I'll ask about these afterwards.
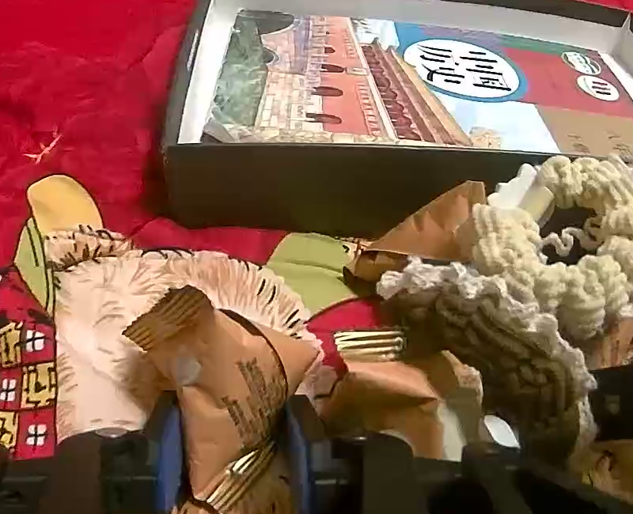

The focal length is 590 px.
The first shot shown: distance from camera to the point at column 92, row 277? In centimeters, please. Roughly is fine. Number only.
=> 21
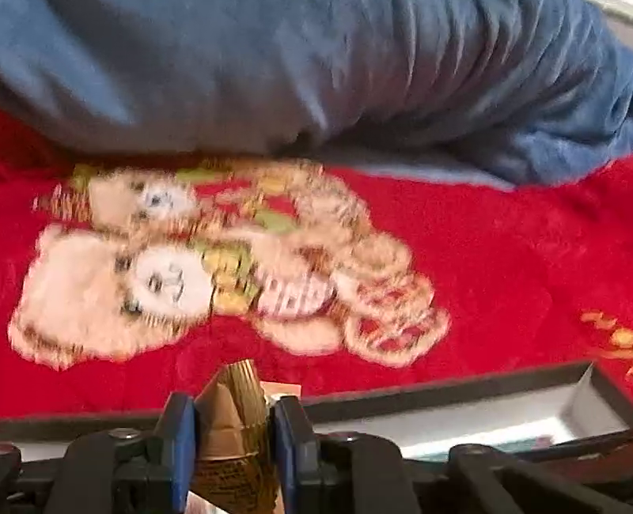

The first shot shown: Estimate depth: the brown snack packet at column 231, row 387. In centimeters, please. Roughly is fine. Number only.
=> 14
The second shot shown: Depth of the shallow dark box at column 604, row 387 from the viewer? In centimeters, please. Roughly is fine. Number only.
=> 31
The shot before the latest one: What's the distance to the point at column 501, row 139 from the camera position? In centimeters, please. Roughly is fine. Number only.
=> 29
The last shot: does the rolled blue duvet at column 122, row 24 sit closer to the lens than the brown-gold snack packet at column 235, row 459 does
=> no
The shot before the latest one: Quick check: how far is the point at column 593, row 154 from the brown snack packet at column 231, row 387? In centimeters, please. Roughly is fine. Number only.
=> 24
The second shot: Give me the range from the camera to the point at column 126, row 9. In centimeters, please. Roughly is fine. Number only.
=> 44
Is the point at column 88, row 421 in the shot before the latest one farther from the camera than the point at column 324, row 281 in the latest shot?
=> no
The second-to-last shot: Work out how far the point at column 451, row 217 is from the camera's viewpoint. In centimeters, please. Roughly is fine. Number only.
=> 18
